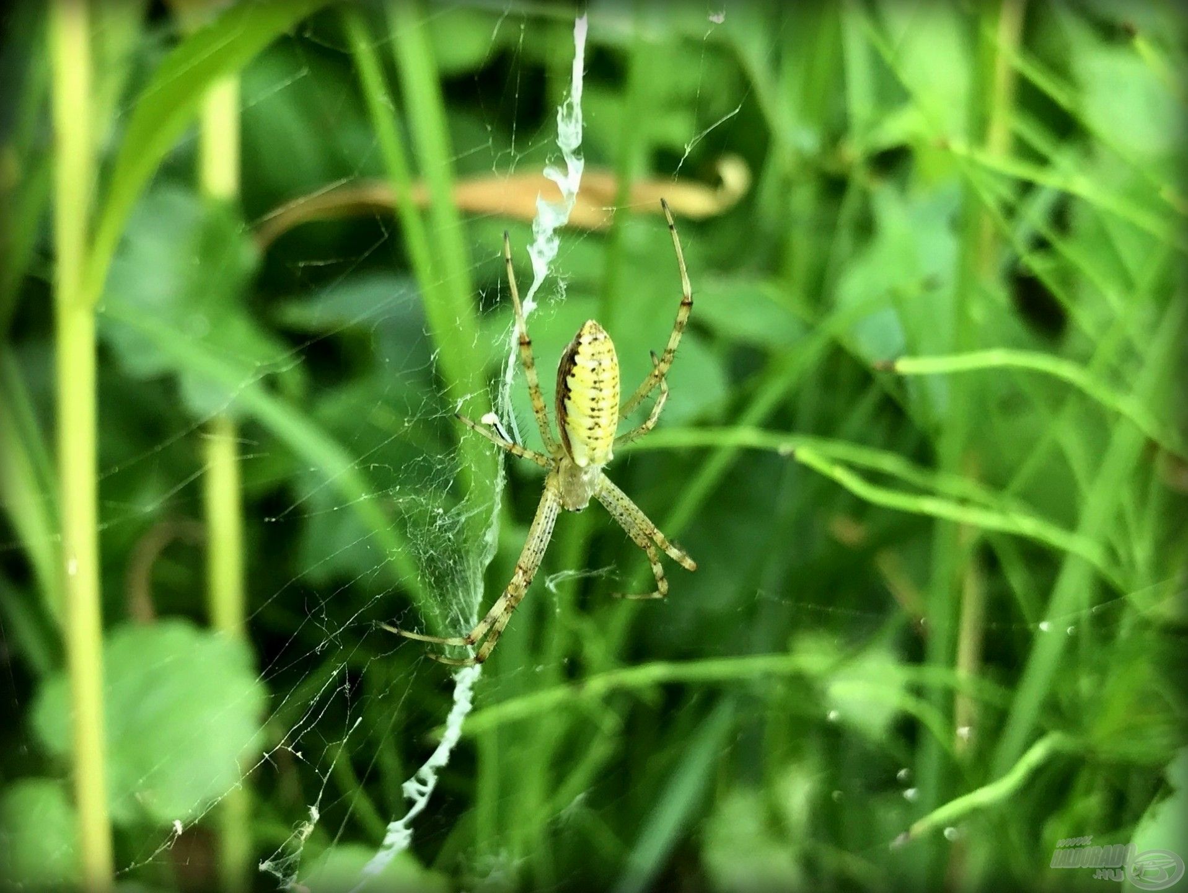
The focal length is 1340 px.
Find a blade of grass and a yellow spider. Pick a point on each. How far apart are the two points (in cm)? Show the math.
Blade of grass: pixel (695, 678), depth ≈ 13.3 cm
Yellow spider: pixel (576, 453), depth ≈ 11.8 cm
Gap across the image ≈ 2.5 cm
Depth gap = 13.3 - 11.8 = 1.5 cm
Total distance = √(gap across the image² + depth gap²) = √(2.5² + 1.5²) = 2.9 cm
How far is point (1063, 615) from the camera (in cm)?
13.0
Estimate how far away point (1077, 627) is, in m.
0.134
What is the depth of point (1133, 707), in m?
0.135
